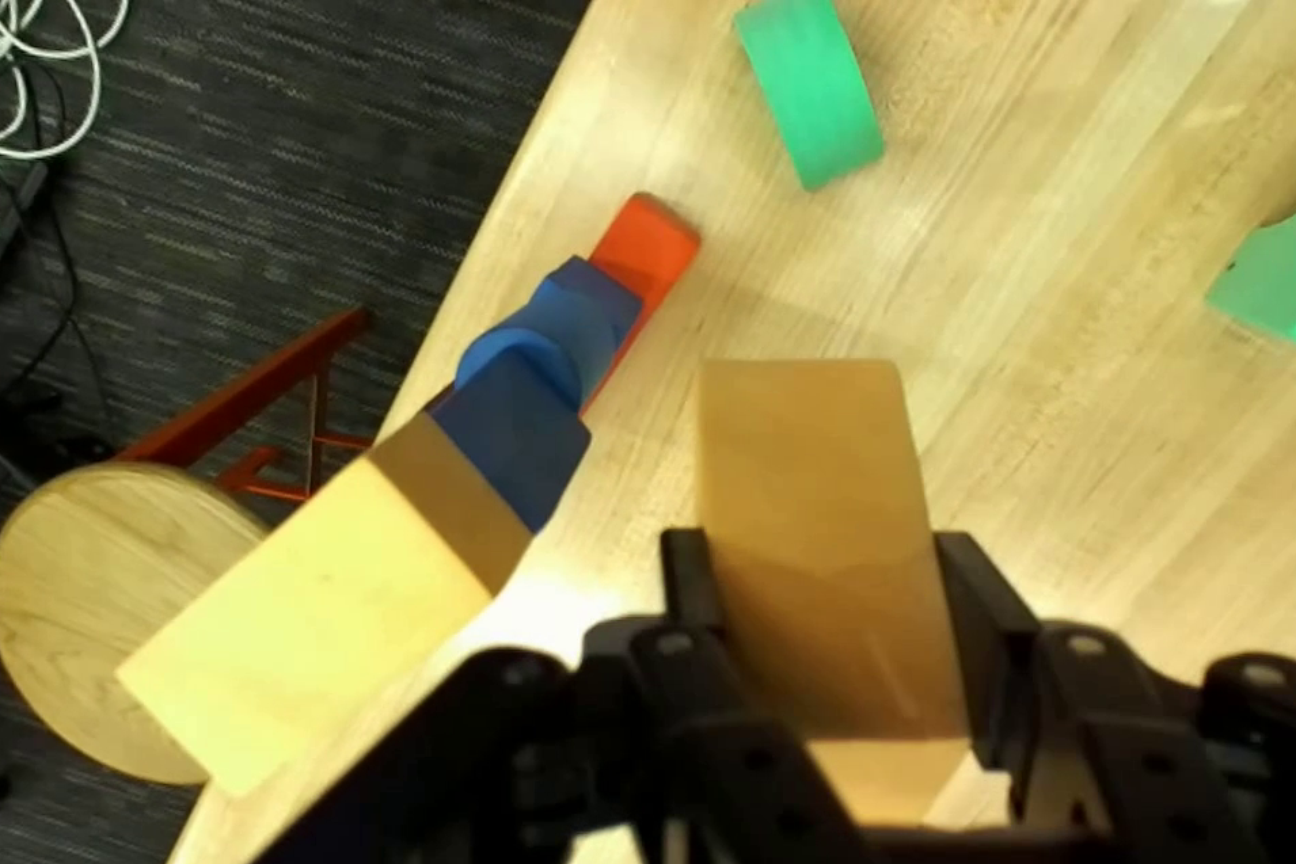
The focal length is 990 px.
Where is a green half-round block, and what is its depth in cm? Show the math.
Position in the image: (808, 65)
Edge pixels: (768, 103), (858, 65)
Size in the image = √((858 - 768)² + (103 - 65)²) = 98 px
Physical size ≈ 3.7 cm
Distance = focal length · physical size / size in the image = 990 · 3.7 / 98 = 37.4 cm
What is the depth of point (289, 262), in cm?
144.9
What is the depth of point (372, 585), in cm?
18.6
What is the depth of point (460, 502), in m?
0.20
